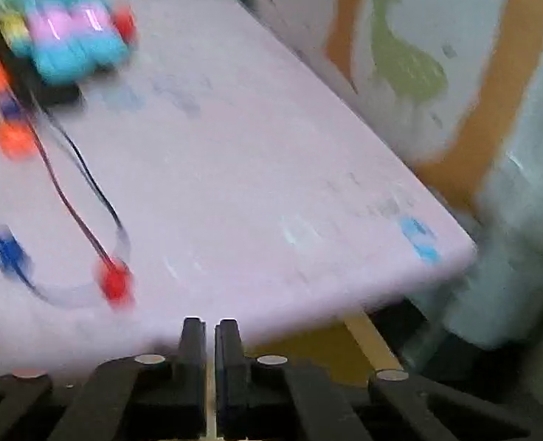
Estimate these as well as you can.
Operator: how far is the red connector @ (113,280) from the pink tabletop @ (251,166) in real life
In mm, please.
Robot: 109 mm
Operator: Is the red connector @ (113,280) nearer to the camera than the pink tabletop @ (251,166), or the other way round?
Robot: the red connector
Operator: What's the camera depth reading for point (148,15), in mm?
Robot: 415 mm
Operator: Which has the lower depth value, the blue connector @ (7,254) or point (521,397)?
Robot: the blue connector @ (7,254)
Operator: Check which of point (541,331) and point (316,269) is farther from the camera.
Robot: point (541,331)
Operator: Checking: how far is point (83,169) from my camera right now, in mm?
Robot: 267 mm
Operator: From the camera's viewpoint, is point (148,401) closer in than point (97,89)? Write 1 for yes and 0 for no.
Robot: 1
